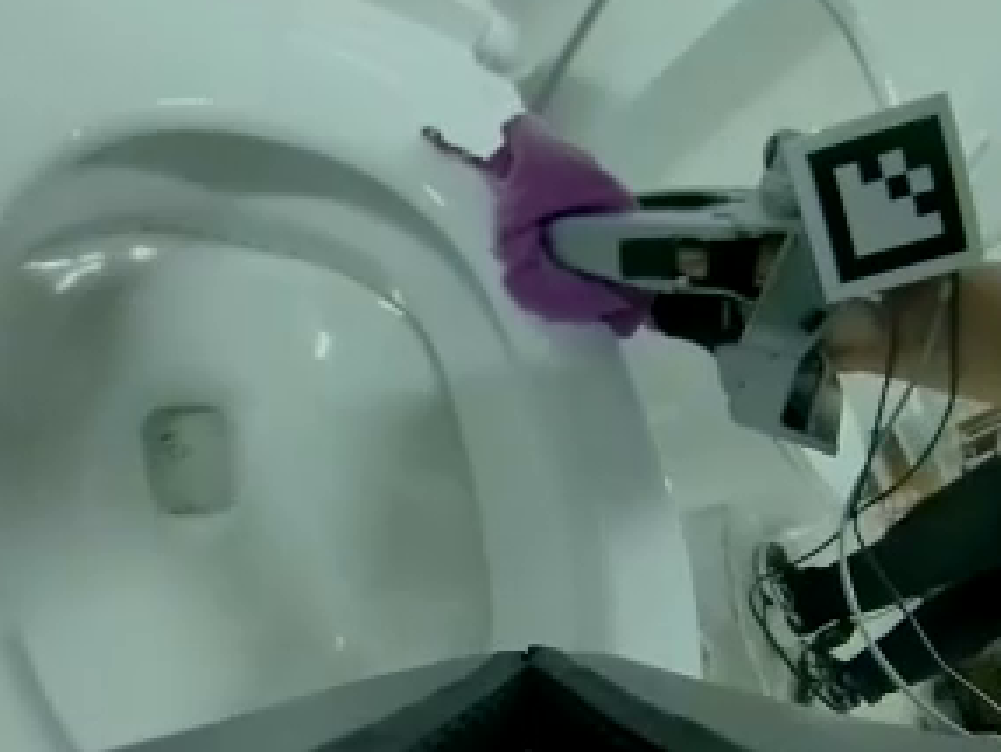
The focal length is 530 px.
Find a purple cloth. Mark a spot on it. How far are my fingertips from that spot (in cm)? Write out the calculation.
Where the fingertips would meet: pixel (546, 629), depth ~ 11.0 cm
Purple cloth: pixel (544, 180), depth ~ 24.4 cm
Ahead = object depth - fingertip depth = 24.4 - 11.0 = 13.4 cm
Right of the fingertips ~ 0.8 cm
Down from the fingertips ~ -15.2 cm
Total distance = sqrt(ahead**2 + right**2 + down**2) = sqrt(13.4**2 + 0.8**2 + (-15.2)**2) = 20.3 cm
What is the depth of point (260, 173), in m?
0.267
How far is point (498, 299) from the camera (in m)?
0.287
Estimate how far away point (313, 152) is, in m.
0.251
